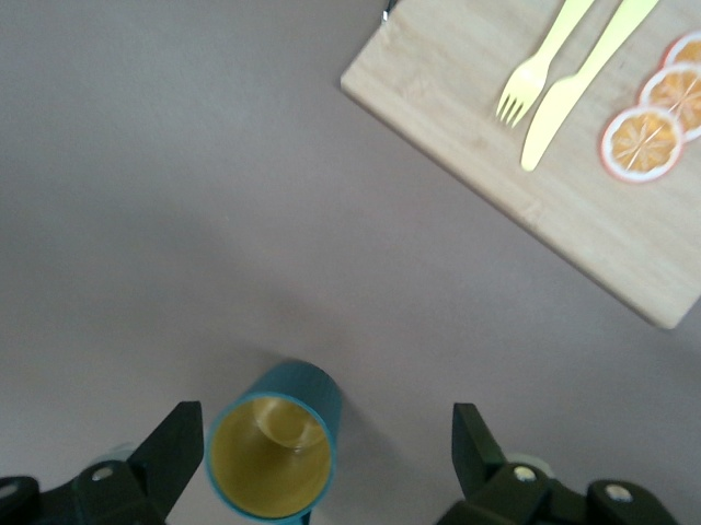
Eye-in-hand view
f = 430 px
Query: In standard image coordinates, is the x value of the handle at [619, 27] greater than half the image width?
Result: yes
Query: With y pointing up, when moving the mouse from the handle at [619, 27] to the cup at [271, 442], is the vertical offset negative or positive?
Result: negative
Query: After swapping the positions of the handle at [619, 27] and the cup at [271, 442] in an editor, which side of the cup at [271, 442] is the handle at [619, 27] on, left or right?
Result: left
